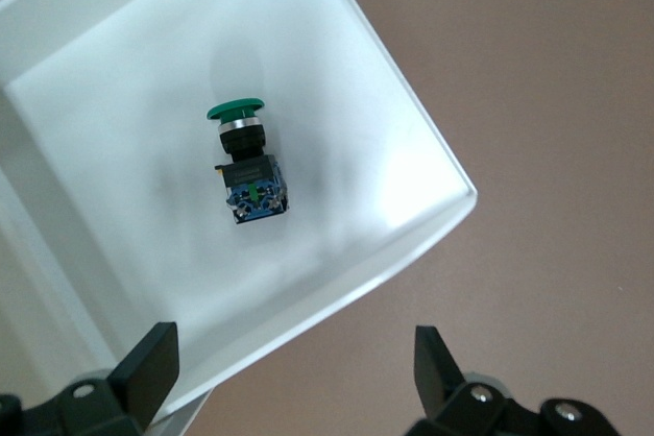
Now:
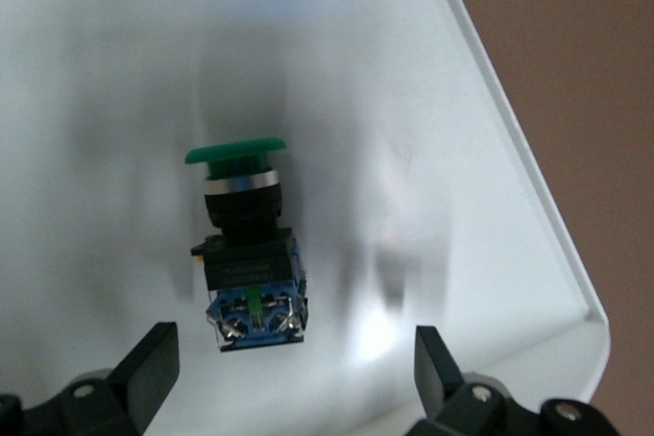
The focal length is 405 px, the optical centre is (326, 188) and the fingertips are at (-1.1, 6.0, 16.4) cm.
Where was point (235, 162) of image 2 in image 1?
[234, 111]
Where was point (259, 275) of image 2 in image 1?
[254, 175]
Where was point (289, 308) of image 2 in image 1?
[273, 193]
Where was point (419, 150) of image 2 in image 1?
[348, 101]
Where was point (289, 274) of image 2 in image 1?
[271, 174]
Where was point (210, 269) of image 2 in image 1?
[226, 175]
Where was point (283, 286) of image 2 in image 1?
[268, 181]
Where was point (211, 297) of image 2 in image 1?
[228, 192]
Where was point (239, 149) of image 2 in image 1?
[235, 104]
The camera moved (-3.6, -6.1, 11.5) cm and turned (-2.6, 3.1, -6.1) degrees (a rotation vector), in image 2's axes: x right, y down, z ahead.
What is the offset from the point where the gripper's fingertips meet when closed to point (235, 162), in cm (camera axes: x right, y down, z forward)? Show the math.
Match in image 1: (234, 111)
Lens distortion: small
With the camera's turn undone = (234, 111) rotated by (2.6, -3.1, 6.1) degrees = (220, 80)
Disparity in y = 80 - 162 = -82 px
Pixels from centre = 80 - 188 = -108 px
Depth = (focal length * move down - pixels from centre * move ahead) / disparity = (405 * (-6.1) - (-108) * 11.5) / (-82) = (-2470.5 - (-1242)) / (-82) = -1228.5 / (-82) = 15.0 cm
Right of the camera = (x - centre x) * depth / focal length = (235 - 326) * 15.0 / 405 = -3.4 cm
Down from the camera = (y - centre y) * depth / focal length = (162 - 188) * 15.0 / 405 = -1.0 cm
Offset = (right, down, depth) - fingertips = (-3.4, -1.0, 15.0) - (-1.1, 6.0, 16.4) = (-2.3, -7.0, -1.4) cm
Between the fingers? no
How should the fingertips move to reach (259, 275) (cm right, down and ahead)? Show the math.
Match in image 1: (254, 175)
Lens distortion: small
With the camera's turn undone = (254, 175) rotated by (2.6, -3.1, 6.1) degrees = (234, 147)
Disparity in y = 147 - 275 = -128 px
Pixels from centre = 147 - 188 = -41 px
Depth = (focal length * move down - pixels from centre * move ahead) / disparity = (405 * (-6.1) - (-41) * 11.5) / (-128) = (-2470.5 - (-471.5)) / (-128) = -1999 / (-128) = 15.6 cm
Right of the camera = (x - centre x) * depth / focal length = (259 - 326) * 15.6 / 405 = -2.6 cm
Down from the camera = (y - centre y) * depth / focal length = (275 - 188) * 15.6 / 405 = 3.4 cm
Offset = (right, down, depth) - fingertips = (-2.6, 3.4, 15.6) - (-1.1, 6.0, 16.4) = (-1.5, -2.6, -0.8) cm
Between the fingers? no
